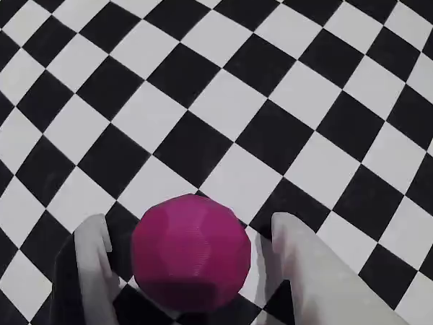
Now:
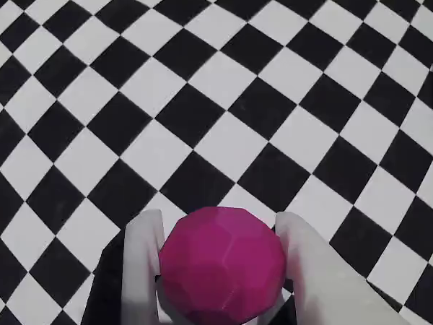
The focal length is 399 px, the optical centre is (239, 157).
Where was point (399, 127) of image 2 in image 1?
[405, 82]
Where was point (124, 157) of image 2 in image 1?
[115, 121]
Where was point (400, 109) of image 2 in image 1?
[405, 64]
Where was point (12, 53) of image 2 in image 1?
[1, 29]
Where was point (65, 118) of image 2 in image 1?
[54, 87]
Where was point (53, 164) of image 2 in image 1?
[43, 134]
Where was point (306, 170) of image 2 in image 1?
[309, 127]
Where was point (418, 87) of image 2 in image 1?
[422, 42]
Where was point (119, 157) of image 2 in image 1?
[110, 122]
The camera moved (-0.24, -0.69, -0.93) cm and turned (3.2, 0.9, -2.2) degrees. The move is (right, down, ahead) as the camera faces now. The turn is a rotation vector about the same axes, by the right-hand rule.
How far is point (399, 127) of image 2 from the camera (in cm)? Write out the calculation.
Same point in image 1: (405, 82)
Lens distortion: too large to triangulate
Estimated depth ≈ 15.5 cm
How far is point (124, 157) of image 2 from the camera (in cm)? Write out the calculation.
Same point in image 1: (115, 121)
Lens distortion: too large to triangulate
Estimated depth ≈ 14.5 cm
